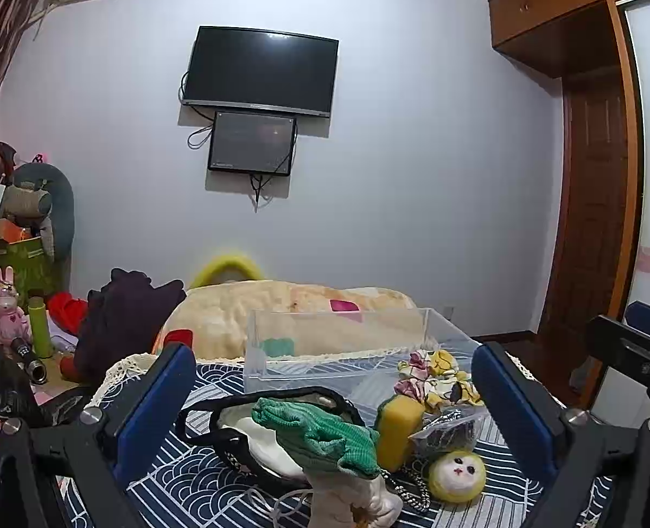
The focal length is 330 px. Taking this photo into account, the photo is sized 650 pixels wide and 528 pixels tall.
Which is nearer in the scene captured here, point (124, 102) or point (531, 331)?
point (124, 102)

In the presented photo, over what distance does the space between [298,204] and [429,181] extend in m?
0.745

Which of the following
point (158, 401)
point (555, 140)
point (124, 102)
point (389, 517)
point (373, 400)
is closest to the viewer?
point (158, 401)

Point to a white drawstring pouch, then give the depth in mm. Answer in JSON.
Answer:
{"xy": [351, 505], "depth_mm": 168}

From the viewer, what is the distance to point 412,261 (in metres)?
1.845

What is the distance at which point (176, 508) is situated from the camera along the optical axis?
7.61 inches

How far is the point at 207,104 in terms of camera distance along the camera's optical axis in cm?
137.8

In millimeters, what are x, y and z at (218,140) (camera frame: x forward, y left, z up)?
(1420, 496, 567)

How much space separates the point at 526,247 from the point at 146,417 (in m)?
2.444

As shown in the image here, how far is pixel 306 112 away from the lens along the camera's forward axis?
1485mm

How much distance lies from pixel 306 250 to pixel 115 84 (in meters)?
1.372

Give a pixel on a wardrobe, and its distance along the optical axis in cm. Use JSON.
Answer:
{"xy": [600, 204], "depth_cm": 156.8}

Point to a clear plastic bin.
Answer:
(351, 350)

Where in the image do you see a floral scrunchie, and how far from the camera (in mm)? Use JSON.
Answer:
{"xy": [435, 377], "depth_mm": 274}

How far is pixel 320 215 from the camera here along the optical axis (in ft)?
5.500

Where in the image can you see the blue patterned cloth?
(476, 524)

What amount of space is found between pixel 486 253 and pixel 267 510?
2.072m

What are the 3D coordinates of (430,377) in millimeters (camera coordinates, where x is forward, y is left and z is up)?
(273, -92, -101)

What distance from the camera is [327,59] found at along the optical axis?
144.4cm

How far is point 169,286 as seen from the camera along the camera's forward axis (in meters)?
0.896

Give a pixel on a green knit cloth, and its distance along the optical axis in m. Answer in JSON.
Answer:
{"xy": [324, 434], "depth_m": 0.161}

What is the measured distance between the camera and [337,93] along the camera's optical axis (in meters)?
1.556

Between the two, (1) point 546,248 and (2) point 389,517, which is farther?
(1) point 546,248
